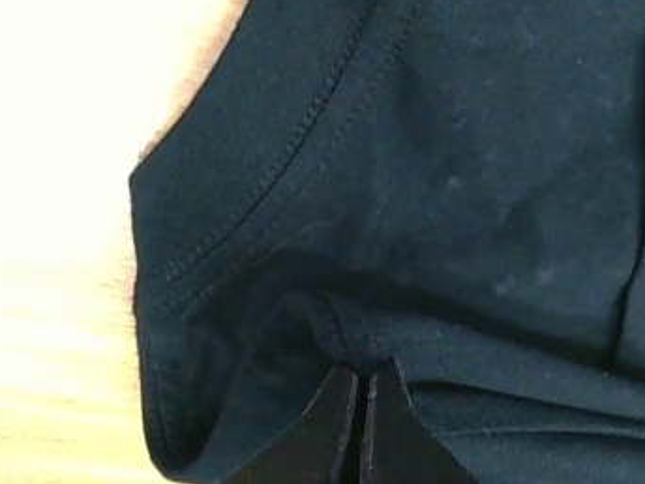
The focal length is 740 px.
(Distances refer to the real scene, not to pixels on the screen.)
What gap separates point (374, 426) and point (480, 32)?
80 millimetres

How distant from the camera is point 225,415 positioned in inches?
6.54

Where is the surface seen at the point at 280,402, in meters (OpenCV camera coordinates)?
(-0.009, 0.036, 0.164)

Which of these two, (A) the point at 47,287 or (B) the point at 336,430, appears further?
(A) the point at 47,287

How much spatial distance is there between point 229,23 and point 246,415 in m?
0.083

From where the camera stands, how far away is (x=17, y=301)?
158mm

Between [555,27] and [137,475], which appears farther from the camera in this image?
[137,475]

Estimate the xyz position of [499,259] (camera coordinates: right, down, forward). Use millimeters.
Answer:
(40, 4, 164)

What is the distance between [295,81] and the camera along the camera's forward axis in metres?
0.143

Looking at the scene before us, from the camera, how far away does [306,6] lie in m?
0.136

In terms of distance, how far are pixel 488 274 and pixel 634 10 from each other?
6.3cm

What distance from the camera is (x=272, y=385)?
0.164 meters

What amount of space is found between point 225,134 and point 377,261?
0.141 ft

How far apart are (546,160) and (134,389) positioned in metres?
0.105

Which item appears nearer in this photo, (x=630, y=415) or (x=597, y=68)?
(x=597, y=68)

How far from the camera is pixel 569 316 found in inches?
6.77

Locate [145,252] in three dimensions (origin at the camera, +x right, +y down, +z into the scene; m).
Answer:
(-0.036, 0.002, 0.153)

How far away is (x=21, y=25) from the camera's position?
135 mm

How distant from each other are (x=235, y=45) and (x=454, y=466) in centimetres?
8.7

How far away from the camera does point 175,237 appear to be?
15.3 centimetres

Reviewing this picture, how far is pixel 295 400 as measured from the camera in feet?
0.536

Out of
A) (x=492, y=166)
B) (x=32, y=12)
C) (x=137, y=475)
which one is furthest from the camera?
(x=137, y=475)

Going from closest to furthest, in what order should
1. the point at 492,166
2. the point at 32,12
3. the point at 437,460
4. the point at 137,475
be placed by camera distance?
1. the point at 437,460
2. the point at 32,12
3. the point at 492,166
4. the point at 137,475
